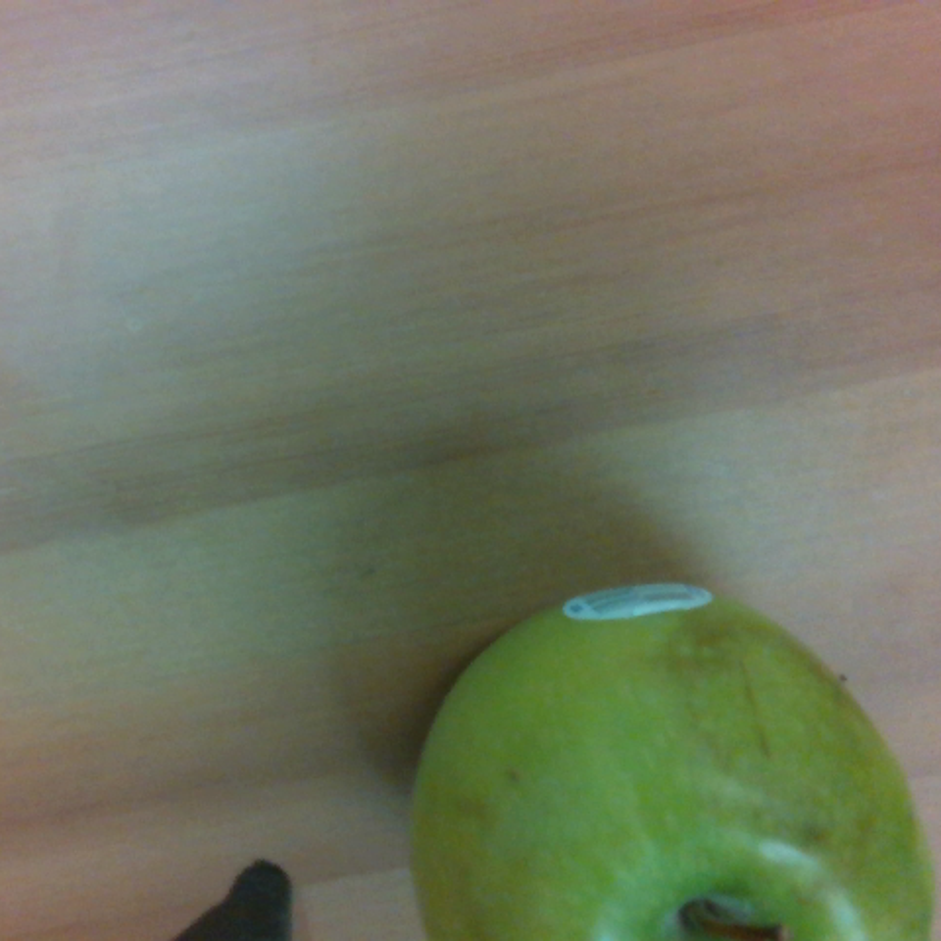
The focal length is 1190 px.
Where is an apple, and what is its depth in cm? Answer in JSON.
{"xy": [669, 773], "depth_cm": 13.6}
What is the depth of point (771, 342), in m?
0.177
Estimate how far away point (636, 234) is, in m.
0.173
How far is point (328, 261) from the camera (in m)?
0.173
